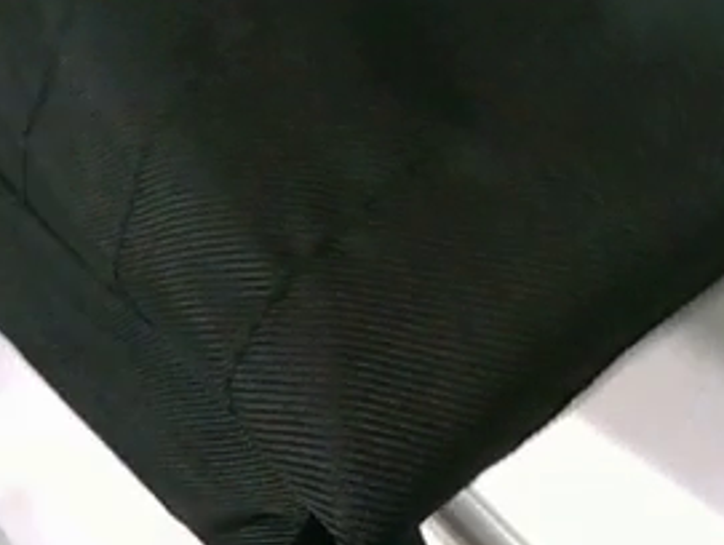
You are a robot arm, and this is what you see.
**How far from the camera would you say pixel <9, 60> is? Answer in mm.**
243 mm

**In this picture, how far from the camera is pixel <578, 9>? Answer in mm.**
198 mm

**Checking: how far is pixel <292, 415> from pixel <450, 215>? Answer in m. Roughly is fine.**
0.04 m

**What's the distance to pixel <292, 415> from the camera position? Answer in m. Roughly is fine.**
0.14 m

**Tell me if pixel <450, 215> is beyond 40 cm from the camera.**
no

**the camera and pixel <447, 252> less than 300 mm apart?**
yes

